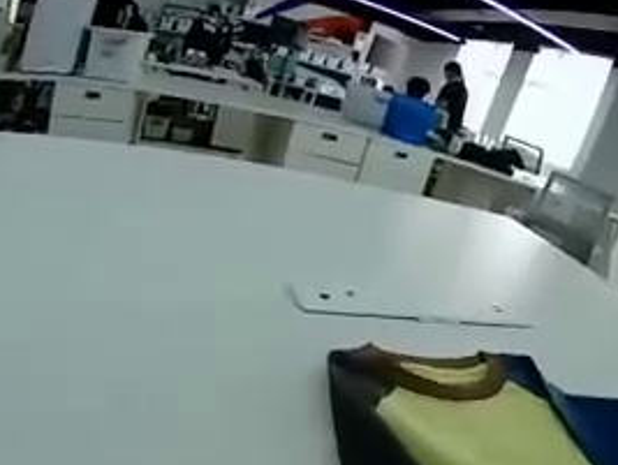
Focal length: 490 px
- depth of the pale flat strip at pixel (403, 306)
- Estimated at 50 centimetres.
- Depth check: which is nearer the camera, pixel (552, 237) or pixel (177, 257)?
- Should be pixel (177, 257).
- For pixel (170, 1) and pixel (359, 251), whose distance to the camera is larger?
- The more distant is pixel (170, 1).
- Is pixel (505, 160) in excess of 200 centimetres from the lens?
- Yes.
- 200 centimetres — is pixel (558, 241) closer than that to the camera?
- No.
